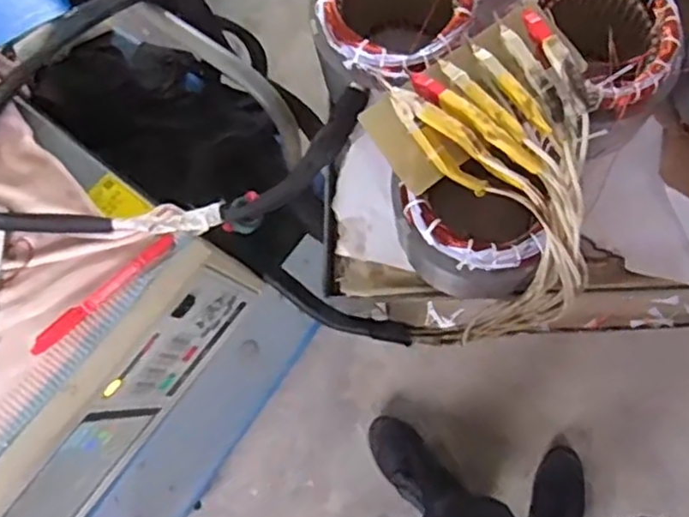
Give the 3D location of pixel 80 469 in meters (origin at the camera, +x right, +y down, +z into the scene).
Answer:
(-0.277, 0.222, 0.819)

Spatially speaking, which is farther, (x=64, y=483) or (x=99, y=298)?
(x=64, y=483)

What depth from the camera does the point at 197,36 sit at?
737 mm

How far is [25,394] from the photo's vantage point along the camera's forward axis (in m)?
0.634

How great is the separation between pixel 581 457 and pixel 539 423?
109 millimetres

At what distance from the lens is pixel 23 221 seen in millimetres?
642

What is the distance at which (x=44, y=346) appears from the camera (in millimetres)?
626

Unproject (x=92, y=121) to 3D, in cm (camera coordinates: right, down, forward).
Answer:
(-29.9, -17.0, 86.2)

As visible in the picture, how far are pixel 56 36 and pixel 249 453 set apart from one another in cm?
99.1

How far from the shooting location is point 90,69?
886 millimetres

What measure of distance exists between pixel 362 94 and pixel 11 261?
342 millimetres

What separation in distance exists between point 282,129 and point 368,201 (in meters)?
0.133

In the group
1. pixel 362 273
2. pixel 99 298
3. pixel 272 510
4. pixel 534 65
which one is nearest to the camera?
pixel 534 65

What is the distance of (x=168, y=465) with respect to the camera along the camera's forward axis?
55.05 inches

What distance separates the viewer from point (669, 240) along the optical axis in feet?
2.142

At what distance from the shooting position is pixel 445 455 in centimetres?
149.0

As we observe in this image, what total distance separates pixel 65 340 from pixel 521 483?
1125 millimetres

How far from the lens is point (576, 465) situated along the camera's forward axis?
4.539 ft

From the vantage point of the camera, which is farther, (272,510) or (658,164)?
(272,510)

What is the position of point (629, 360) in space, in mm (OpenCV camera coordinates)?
(687, 244, 1594)

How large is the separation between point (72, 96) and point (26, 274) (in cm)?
30.3

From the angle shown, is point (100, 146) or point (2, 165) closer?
point (2, 165)

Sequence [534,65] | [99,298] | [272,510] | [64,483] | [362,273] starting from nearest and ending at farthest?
[534,65], [99,298], [362,273], [64,483], [272,510]
